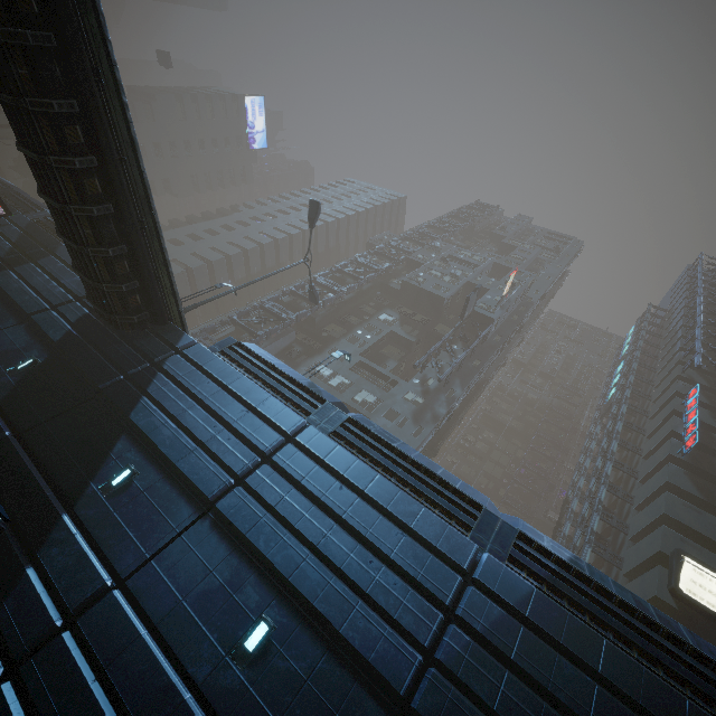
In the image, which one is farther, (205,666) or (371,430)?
(371,430)

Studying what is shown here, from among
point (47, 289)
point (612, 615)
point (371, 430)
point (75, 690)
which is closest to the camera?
point (75, 690)

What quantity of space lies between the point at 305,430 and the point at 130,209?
9152 mm

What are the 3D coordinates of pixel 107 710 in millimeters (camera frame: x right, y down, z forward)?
(-4382, 6185, 6273)

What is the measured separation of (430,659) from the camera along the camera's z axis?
752cm

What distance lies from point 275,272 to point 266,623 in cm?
2168

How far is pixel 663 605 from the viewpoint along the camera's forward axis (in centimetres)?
1927

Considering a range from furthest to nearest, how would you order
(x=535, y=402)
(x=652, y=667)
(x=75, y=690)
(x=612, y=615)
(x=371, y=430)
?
1. (x=535, y=402)
2. (x=371, y=430)
3. (x=612, y=615)
4. (x=652, y=667)
5. (x=75, y=690)

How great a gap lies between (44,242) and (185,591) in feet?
67.4

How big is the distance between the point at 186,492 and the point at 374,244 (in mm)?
50411

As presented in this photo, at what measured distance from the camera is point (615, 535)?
28.0 metres

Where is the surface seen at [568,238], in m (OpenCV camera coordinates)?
(40.87, -23.09, 69.38)

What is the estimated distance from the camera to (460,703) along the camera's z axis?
6727 mm

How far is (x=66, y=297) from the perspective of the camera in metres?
15.5

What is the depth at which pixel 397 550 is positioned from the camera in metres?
8.70

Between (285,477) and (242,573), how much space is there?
8.35 ft

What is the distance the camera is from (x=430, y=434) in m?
30.6

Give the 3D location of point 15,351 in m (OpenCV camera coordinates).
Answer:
(-12.46, -0.22, 13.01)

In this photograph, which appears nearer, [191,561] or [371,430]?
[191,561]

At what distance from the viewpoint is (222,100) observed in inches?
2805

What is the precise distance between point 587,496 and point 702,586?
1174 cm

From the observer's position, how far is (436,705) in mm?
6672

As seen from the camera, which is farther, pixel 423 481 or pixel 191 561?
pixel 423 481
